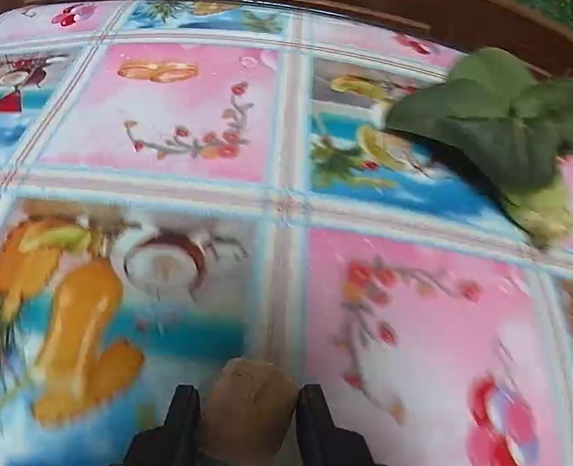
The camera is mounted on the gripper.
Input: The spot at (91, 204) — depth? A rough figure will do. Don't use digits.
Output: seventeen centimetres
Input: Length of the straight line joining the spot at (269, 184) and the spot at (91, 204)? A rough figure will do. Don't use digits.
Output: eight centimetres
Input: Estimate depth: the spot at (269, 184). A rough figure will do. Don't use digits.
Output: twenty centimetres
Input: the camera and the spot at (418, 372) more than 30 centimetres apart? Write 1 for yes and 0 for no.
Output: 0
